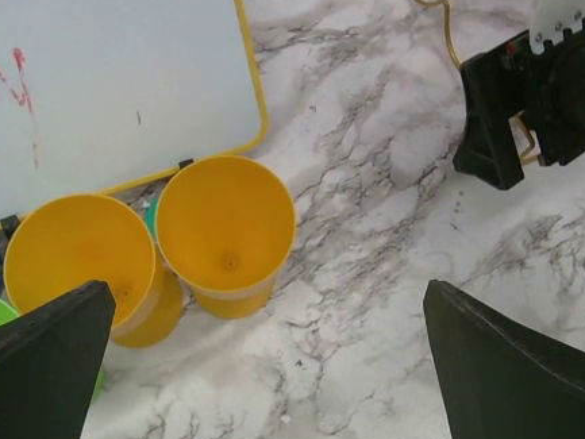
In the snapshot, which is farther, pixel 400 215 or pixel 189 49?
pixel 400 215

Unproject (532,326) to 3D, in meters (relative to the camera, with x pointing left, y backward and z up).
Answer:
(-0.220, -0.481, -0.098)

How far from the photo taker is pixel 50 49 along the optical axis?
1.257 feet

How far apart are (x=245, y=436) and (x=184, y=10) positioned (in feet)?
1.115

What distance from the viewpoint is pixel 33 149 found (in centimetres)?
41.4

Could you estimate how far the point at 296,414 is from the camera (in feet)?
1.442

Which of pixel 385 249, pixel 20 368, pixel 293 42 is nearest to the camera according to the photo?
pixel 20 368

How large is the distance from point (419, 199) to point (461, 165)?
66 mm

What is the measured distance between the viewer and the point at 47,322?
0.111 meters

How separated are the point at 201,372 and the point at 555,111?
0.339 meters

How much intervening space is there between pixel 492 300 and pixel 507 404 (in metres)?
0.420

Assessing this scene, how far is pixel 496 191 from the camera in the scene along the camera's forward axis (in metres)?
0.519

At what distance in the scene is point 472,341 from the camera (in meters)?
0.112

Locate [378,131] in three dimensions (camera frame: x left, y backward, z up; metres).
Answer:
(-0.086, -0.526, 0.087)

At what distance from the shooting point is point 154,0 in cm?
38.9

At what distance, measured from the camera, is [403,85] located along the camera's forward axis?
54.5cm

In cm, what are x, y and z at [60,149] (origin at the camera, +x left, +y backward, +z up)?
(18.5, -42.1, 5.6)

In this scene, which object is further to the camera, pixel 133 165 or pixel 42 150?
pixel 133 165

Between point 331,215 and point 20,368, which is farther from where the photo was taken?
point 331,215

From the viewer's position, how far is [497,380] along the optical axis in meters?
0.098

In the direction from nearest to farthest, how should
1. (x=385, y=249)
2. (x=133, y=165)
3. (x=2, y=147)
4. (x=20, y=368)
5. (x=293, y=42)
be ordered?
1. (x=20, y=368)
2. (x=2, y=147)
3. (x=133, y=165)
4. (x=385, y=249)
5. (x=293, y=42)

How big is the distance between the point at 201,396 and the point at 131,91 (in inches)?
9.99

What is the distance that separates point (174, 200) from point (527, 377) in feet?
0.881
